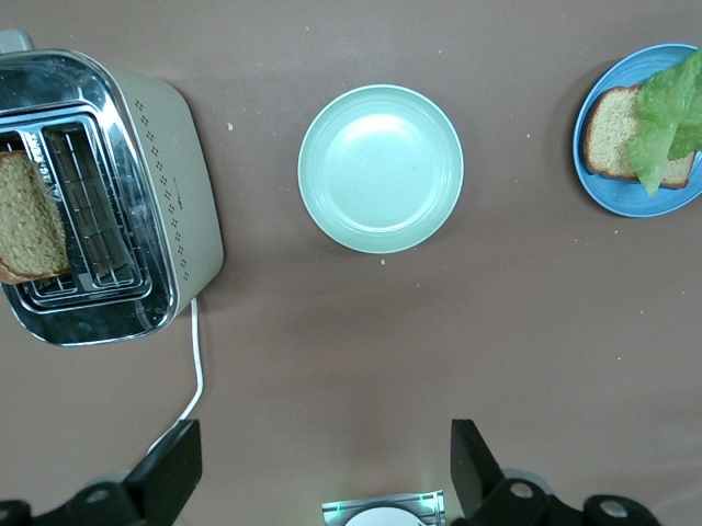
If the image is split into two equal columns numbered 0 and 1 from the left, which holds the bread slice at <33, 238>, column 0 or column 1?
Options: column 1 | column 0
column 0

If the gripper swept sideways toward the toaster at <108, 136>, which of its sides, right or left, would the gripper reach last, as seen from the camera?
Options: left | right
left

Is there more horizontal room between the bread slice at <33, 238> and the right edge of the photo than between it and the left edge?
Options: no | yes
yes

